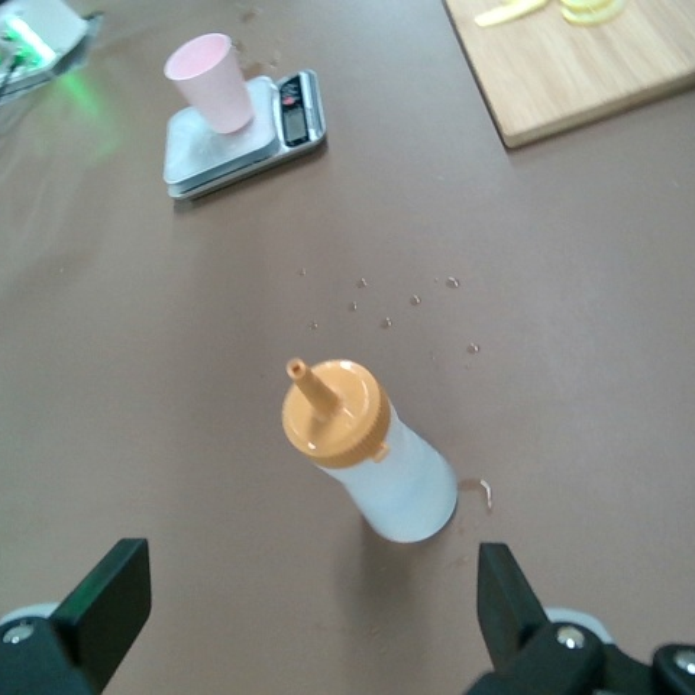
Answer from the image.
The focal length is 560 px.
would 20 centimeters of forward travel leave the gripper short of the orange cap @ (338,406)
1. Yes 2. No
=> 2
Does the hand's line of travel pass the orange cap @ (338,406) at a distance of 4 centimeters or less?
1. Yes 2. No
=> 1
